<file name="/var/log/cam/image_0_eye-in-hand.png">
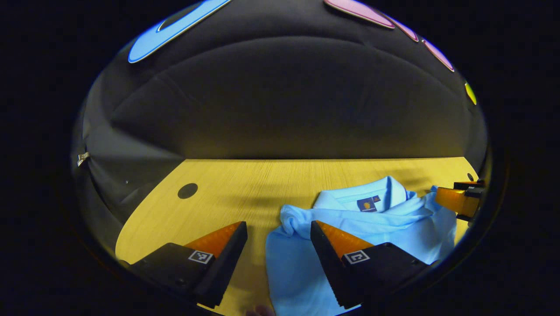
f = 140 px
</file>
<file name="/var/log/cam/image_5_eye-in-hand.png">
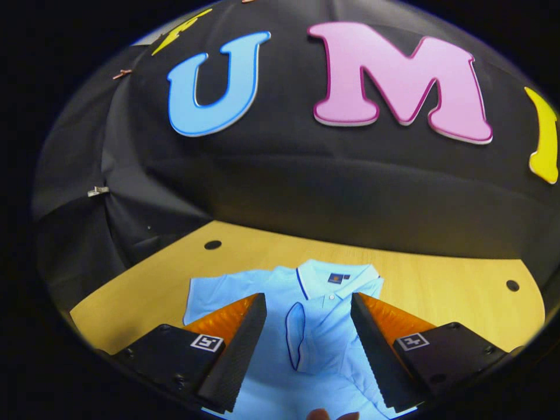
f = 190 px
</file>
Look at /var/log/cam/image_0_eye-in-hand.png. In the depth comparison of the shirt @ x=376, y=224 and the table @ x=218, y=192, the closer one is the shirt.
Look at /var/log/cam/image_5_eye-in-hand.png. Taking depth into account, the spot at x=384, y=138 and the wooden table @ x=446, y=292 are 35.7cm apart.
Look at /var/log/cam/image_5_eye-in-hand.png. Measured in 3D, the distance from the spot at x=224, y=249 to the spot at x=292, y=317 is 28.8cm.
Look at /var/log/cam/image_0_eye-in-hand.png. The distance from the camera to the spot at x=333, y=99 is 17.3cm.
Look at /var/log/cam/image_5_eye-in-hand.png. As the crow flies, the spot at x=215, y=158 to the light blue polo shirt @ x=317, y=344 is 48.6cm.
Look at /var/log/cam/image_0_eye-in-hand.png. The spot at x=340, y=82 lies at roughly 15.0cm from the camera.
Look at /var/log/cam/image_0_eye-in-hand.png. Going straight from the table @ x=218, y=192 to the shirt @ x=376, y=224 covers 26.3cm.
